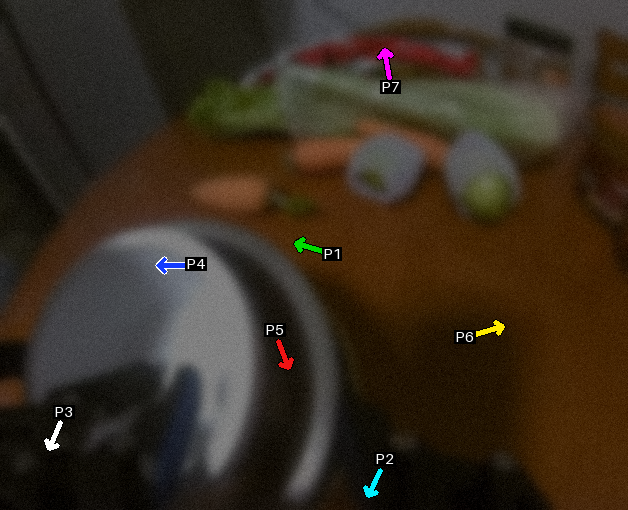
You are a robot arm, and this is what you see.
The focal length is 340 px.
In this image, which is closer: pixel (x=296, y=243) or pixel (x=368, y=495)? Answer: Pixel (x=368, y=495).
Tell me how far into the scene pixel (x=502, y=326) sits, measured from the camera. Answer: Approximately 7.7in.
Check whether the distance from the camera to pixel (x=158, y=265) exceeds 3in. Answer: Yes.
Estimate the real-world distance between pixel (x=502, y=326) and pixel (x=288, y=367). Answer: Approximately 6.3in.
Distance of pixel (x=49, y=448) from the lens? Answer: Approximately 2.4in.
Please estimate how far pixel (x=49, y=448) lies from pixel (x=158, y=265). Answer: Approximately 3.3in.
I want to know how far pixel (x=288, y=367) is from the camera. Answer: Approximately 4.2in.
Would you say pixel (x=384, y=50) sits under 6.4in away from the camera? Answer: No.
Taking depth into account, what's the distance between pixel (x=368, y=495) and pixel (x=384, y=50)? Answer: Approximately 14.5in.
